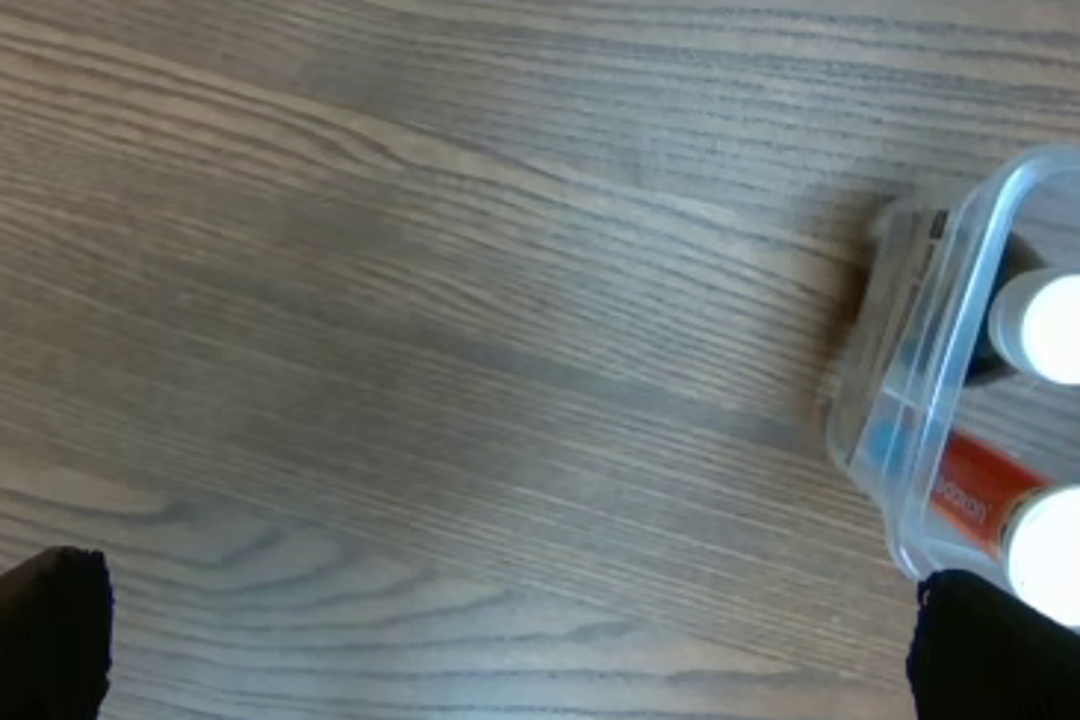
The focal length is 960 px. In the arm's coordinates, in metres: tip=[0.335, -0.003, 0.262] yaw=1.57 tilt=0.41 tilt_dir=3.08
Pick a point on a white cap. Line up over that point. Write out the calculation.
White cap: pixel (1078, 544)
Where the gripper would land: (485, 322)
Offset right in the picture ≈ 0.144 m
Offset up in the picture ≈ -0.039 m
Picture right, in the arm's axes = (cos(yaw), sin(yaw)) = (cos(1.57), sin(1.57)) = (0.001, 1.000)
Picture up, in the arm's axes = (-sin(yaw), cos(yaw)) = (-1.000, 0.001)
Move = offset right × picture right + offset up × picture up = 0.144 × (0.001, 1.000) + (-0.039) × (-1.000, 0.001) = (0.039, 0.144) m
New position = tip + move = (0.335, -0.003) + (0.039, 0.144) = (0.374, 0.141) m
Distance to move = √(0.039² + 0.144²) = 0.149 m
Already lined up (within 0.02 m)? 0.149 ≥ 0.02, so no
